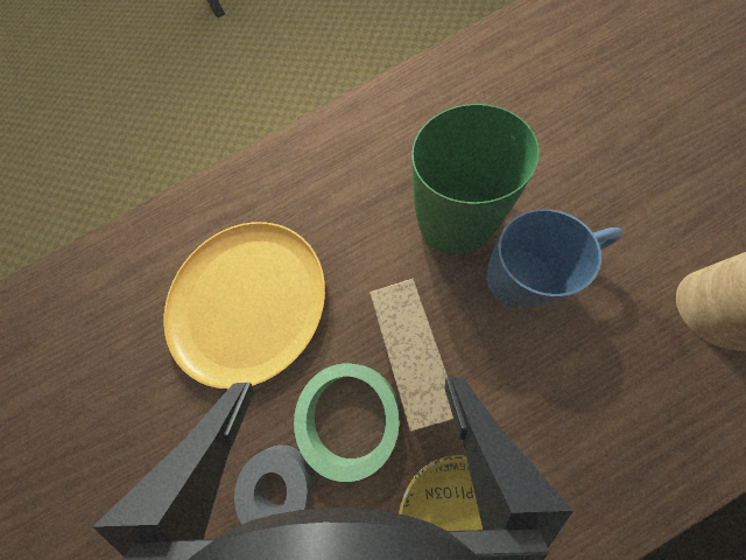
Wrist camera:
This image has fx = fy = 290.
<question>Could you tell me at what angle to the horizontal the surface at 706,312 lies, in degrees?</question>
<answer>~89°.</answer>
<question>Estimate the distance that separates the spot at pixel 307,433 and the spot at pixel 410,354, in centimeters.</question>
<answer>~12.7 cm.</answer>
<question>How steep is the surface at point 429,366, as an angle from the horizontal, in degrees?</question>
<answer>~0°.</answer>
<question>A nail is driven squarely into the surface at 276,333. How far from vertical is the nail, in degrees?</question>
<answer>~0°.</answer>
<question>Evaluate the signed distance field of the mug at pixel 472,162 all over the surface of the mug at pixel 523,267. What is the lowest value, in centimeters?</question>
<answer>~0.7 cm.</answer>
